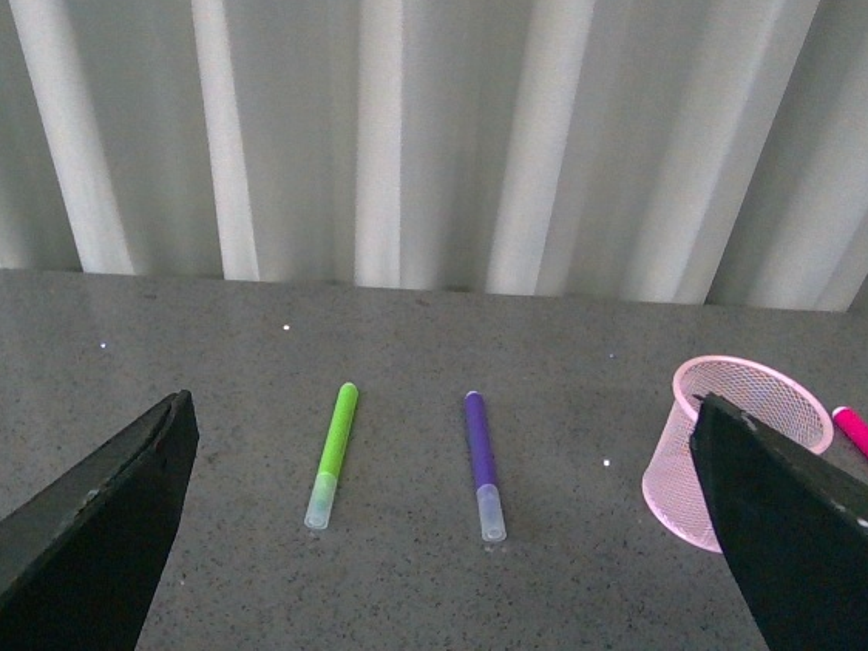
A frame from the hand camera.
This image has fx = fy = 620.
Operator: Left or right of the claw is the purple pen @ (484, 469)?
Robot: right
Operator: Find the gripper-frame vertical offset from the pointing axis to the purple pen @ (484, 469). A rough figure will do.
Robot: 26 cm down
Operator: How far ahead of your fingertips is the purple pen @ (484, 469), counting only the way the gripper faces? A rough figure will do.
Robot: about 24 cm
